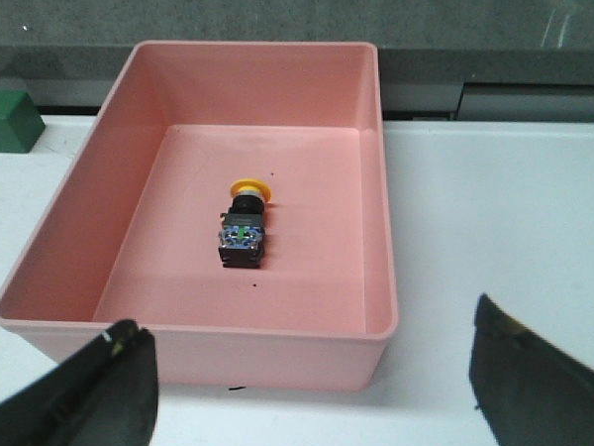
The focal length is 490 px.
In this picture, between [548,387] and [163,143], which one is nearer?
[548,387]

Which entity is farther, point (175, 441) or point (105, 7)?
point (105, 7)

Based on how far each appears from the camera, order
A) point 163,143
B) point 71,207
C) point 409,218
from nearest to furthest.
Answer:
point 71,207 → point 409,218 → point 163,143

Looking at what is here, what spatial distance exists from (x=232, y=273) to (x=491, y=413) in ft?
1.095

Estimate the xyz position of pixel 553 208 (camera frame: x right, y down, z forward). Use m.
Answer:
(0.243, -0.014, 0.464)

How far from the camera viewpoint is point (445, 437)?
0.334 meters

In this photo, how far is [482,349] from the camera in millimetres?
108

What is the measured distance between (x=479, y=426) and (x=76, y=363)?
317 mm

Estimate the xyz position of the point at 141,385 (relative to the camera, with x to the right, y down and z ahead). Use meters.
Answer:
(-0.035, 0.036, 0.110)

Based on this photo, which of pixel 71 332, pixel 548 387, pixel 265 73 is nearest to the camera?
pixel 548 387

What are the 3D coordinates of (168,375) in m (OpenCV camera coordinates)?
(-0.089, 0.106, 0.344)

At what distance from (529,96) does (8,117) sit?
552 millimetres

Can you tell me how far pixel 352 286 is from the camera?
412mm

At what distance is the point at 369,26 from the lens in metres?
0.521

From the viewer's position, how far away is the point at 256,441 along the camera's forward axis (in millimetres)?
336

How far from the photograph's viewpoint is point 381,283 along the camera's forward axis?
1.054 feet

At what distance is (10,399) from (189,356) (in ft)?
0.778

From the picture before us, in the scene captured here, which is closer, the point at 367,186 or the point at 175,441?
the point at 175,441

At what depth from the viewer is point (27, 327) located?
285mm

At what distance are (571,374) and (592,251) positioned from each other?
40.9 cm

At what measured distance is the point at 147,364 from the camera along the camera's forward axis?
11.3cm

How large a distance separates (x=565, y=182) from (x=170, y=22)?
44.6 cm

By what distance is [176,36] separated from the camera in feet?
1.692
